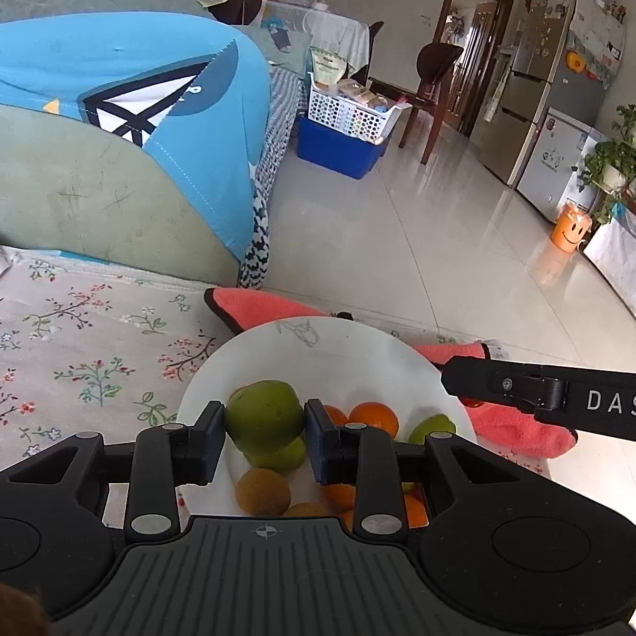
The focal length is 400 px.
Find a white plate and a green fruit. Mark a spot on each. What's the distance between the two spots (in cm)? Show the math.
White plate: pixel (344, 363), depth ≈ 28.8 cm
Green fruit: pixel (265, 418), depth ≈ 13.4 cm
Difference across the image ≈ 5.8 cm
Depth difference = 28.8 - 13.4 = 15.4 cm
Total distance = sqrt(difference across the image^2 + depth difference^2) = sqrt(5.8^2 + 15.4^2) = 16.5 cm
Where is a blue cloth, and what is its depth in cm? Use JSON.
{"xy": [66, 66], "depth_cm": 24.7}
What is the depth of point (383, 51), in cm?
354.0
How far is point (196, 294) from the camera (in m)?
0.352
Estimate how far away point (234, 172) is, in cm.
31.2
